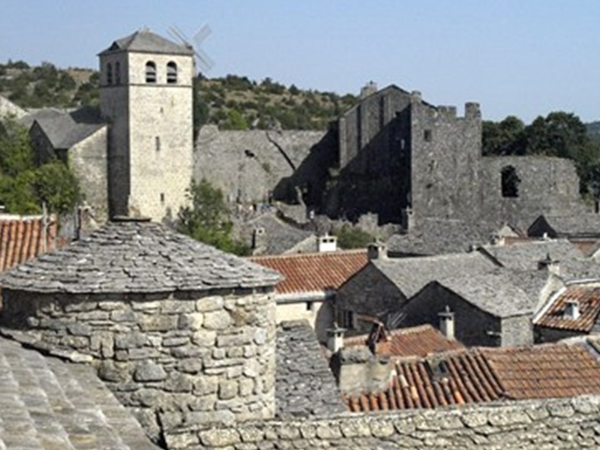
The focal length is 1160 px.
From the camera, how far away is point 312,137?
75371 millimetres

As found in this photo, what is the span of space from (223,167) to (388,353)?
51.4 meters

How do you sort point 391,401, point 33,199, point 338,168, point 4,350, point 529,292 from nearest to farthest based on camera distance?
point 4,350
point 391,401
point 529,292
point 33,199
point 338,168

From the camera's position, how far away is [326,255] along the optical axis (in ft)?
112

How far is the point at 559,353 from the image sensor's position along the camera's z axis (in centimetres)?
1725

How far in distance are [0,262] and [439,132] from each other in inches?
2092

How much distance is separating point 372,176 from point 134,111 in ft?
54.6

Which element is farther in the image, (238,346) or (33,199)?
(33,199)

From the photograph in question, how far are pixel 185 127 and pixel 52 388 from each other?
178 feet

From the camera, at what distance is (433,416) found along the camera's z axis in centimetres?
796

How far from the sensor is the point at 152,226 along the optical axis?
28.5 ft

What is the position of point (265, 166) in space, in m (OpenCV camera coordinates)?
(-2.16, -3.73, 73.59)

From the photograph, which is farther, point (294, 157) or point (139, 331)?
point (294, 157)

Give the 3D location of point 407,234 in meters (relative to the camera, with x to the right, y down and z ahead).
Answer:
(4.48, 0.39, 48.34)

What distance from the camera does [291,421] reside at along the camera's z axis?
7516 mm

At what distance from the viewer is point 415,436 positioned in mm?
7892

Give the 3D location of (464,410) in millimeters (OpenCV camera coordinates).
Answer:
(1154, 1301, 8138)

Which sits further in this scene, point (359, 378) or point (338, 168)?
point (338, 168)

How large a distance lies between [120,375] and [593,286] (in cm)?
2613

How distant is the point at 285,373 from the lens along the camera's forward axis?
10.7 metres

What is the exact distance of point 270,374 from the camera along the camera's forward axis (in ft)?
28.6

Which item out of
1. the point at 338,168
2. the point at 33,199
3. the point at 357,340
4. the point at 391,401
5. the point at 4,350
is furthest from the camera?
the point at 338,168

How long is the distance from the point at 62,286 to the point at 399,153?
6028 centimetres
